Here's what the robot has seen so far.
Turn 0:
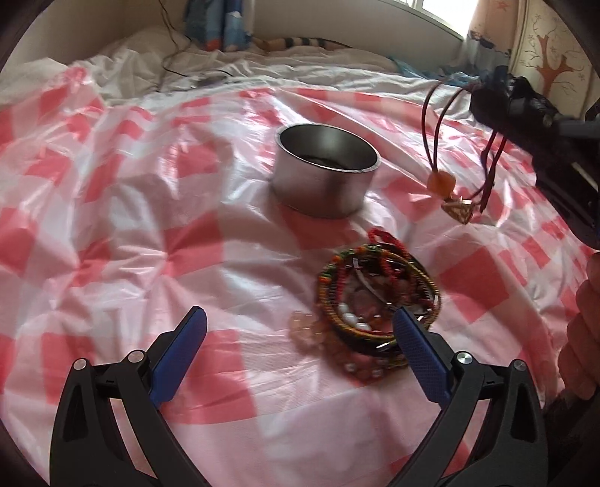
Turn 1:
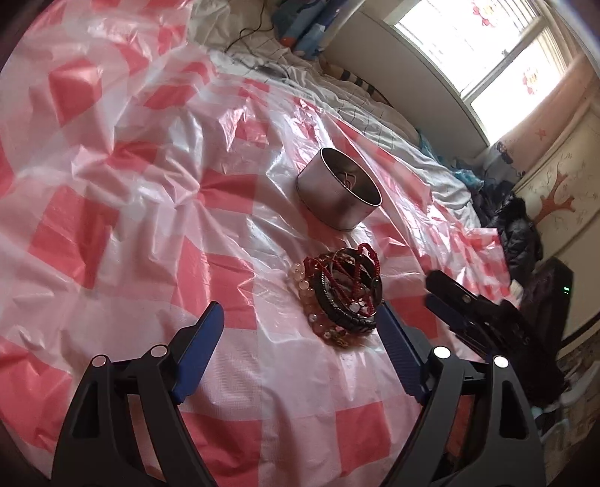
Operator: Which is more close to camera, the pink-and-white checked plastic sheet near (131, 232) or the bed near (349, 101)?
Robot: the pink-and-white checked plastic sheet
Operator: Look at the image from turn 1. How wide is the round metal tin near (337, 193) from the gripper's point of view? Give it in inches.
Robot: 3.6 inches
